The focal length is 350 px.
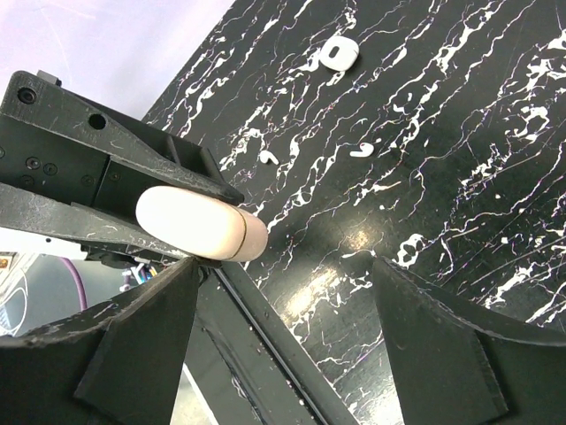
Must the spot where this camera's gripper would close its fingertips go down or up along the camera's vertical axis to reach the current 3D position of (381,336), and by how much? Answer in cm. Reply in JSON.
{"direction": "down", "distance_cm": 12.0}

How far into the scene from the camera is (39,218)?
164mm

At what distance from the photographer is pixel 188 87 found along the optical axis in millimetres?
640

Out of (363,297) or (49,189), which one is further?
(363,297)

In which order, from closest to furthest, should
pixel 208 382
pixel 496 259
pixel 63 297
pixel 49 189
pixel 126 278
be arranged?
pixel 49 189 < pixel 496 259 < pixel 208 382 < pixel 126 278 < pixel 63 297

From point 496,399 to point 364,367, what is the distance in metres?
0.37

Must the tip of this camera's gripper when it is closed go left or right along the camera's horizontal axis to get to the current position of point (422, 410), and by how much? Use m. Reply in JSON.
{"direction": "right", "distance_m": 0.039}

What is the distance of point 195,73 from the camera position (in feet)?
2.10

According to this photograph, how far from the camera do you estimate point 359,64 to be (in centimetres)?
49.0

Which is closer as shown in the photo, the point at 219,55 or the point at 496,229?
the point at 496,229

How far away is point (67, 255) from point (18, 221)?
307mm

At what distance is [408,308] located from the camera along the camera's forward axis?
0.337ft

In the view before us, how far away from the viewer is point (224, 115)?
585 millimetres

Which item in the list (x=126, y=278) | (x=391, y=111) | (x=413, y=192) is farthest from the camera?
(x=126, y=278)

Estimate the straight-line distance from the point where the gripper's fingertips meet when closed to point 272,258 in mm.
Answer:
340

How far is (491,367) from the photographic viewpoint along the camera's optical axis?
6.1cm

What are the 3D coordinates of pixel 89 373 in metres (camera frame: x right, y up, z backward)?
(-0.039, -0.031, -0.068)

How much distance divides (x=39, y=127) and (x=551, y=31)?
503mm

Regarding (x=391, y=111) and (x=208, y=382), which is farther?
(x=208, y=382)

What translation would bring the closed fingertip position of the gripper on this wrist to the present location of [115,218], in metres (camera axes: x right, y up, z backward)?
(-0.079, 0.018, -0.013)

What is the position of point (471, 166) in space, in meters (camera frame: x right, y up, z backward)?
(0.213, 0.058, -0.396)

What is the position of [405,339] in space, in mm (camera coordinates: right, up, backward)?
(37, -38, -106)

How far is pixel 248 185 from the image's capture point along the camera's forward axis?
0.53m

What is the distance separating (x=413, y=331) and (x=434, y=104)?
401 mm

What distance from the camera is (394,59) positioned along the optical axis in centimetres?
46.7

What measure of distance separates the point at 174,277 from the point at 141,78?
668mm

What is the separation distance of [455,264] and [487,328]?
0.35 metres
